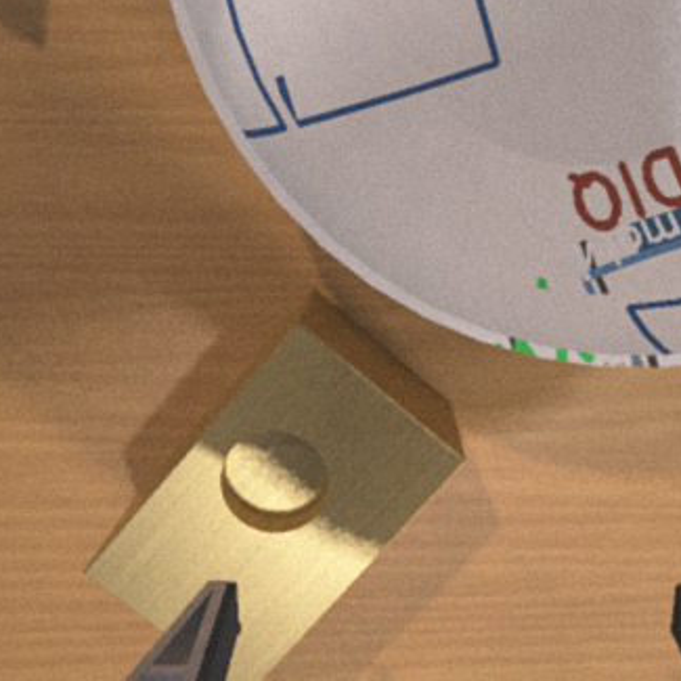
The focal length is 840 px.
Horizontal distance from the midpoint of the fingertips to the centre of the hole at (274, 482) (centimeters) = 3.3 centimeters
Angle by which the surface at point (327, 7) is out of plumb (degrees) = 60°
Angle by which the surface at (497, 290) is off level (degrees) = 58°
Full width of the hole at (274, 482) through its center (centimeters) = 2.1 centimeters
